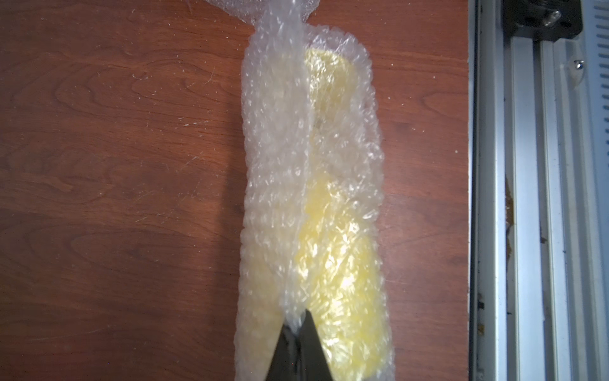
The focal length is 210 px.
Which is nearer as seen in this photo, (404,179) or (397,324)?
(397,324)

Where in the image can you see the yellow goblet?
(333, 263)

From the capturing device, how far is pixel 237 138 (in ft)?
0.640

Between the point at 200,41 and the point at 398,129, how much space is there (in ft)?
0.690

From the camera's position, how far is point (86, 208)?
18.4 centimetres

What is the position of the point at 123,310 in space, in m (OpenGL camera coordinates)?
(-0.142, -0.087, -0.170)

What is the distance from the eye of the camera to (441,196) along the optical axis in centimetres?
18.9

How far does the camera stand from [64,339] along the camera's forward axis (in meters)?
0.167

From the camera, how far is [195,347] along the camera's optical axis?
0.166 meters

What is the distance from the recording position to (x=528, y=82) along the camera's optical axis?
21.0cm

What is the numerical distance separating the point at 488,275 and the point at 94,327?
328 millimetres

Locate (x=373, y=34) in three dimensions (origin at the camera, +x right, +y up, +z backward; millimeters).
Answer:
(74, 153, -216)

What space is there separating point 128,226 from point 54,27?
8.42 inches

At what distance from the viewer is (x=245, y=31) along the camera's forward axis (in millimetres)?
214

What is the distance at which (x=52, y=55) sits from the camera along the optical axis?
0.689 ft

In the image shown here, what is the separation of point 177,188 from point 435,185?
229 millimetres

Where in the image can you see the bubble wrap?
[280,165]
